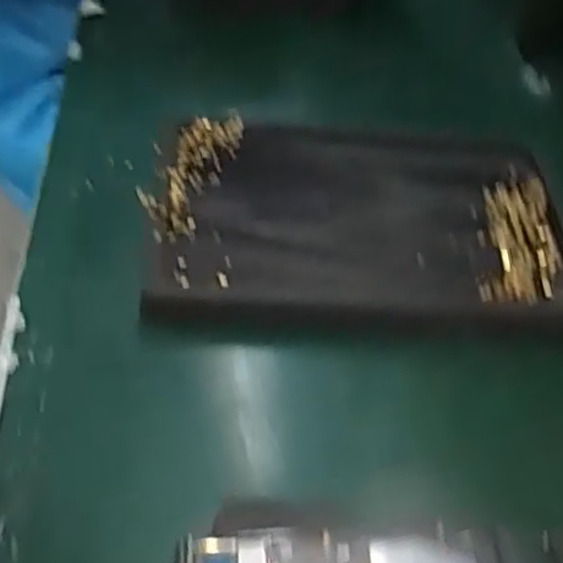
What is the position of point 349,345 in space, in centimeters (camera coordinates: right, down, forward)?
(3.5, 3.3, 38.0)

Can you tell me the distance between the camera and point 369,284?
39.4 cm

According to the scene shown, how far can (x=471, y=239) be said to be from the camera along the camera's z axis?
42.6cm

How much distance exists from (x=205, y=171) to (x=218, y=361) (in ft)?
0.451

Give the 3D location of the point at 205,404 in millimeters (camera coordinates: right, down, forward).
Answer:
(-38, 60, 358)

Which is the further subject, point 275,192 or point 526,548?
point 275,192

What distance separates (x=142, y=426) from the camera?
34.6 cm

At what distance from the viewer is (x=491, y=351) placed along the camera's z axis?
394 millimetres

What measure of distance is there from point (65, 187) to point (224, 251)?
11.5 centimetres

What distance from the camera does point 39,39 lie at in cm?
78.8

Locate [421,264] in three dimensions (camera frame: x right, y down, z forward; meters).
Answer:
(0.079, -0.009, 0.413)

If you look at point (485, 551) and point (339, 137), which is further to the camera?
point (339, 137)

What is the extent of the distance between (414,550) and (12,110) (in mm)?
710

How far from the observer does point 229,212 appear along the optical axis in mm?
423

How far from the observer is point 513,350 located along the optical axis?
1.300ft

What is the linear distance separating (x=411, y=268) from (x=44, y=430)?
211mm

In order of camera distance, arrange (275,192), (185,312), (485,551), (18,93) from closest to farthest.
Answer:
(485,551)
(185,312)
(275,192)
(18,93)

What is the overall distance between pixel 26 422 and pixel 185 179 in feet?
0.556

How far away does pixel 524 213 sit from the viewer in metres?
0.446

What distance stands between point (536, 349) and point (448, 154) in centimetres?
14.8

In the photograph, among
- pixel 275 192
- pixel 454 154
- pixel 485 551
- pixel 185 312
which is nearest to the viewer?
pixel 485 551

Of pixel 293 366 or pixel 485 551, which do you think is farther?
pixel 293 366

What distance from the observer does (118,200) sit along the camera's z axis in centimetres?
42.8
